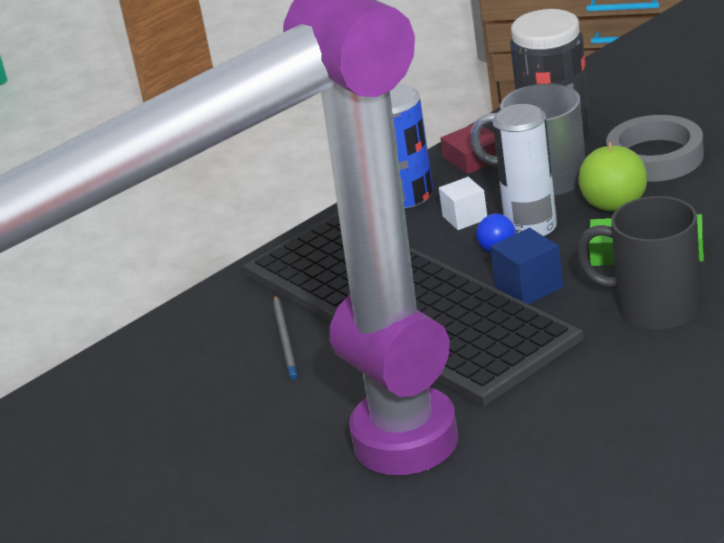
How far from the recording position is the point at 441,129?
13.150ft

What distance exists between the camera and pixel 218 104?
1352 mm

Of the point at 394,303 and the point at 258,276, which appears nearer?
the point at 394,303

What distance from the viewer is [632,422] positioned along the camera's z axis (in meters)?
1.57

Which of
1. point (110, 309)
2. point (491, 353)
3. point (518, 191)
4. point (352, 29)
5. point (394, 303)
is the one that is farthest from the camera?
point (110, 309)

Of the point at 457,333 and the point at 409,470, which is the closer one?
the point at 409,470

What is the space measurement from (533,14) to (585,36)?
1.70 metres

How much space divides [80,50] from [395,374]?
332.0 centimetres

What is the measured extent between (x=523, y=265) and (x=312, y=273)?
0.23m

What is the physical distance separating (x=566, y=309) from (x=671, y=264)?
129 mm

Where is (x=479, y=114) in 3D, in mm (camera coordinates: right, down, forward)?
(263, -353, 4043)

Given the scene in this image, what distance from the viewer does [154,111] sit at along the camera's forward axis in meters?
1.36

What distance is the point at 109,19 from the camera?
4.79 m

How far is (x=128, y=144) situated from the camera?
1.35 meters

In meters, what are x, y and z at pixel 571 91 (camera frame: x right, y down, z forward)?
(0.222, -0.190, 1.905)

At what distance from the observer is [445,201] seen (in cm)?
187.9

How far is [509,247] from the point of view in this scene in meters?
1.74
